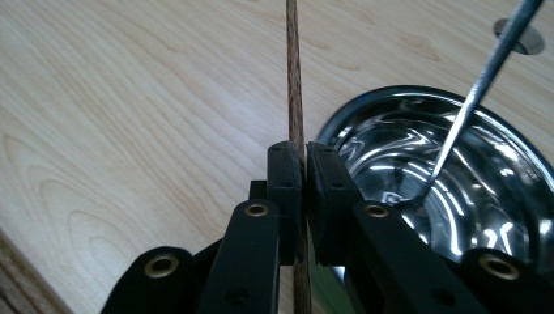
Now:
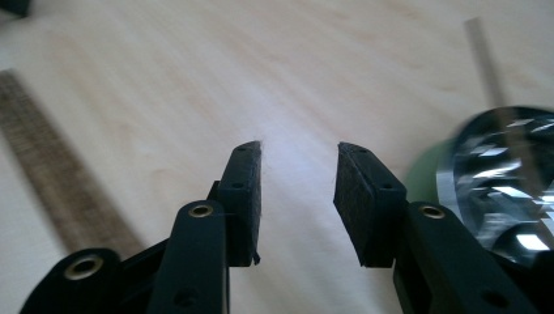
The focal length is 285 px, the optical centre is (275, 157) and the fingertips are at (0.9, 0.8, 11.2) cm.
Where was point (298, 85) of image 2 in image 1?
[200, 77]
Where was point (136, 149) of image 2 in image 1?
[21, 161]
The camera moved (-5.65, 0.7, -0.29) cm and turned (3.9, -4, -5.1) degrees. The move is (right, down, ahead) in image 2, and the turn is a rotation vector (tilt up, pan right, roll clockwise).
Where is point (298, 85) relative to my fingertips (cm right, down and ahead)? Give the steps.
Match in image 1: (200, 77)
Lens distortion: small
With the camera's turn undone = (200, 77) rotated by (-3.9, 4, 5.1) degrees = (228, 93)
Parallax in x = 228 - 298 = -70 px
Pixels from centre = 228 - 275 = -47 px
Depth = (focal length * move right - pixels from centre * move ahead) / parallax = (285 * (-5.65) - (-47) * (-0.29)) / (-70) = (-1610.25 - 13.63) / (-70) = -1623.88 / (-70) = 23.2 cm
Right of the camera = (x - centre x) * depth / focal length = (298 - 275) * 23.2 / 285 = 1.9 cm
Down from the camera = (y - centre y) * depth / focal length = (85 - 157) * 23.2 / 285 = -5.9 cm
From the fingertips = (right, down, depth) - fingertips = (1.9, -5.9, 23.2) - (0.9, 0.8, 11.2) = (1.0, -6.7, 12.0) cm
Between the fingers? no
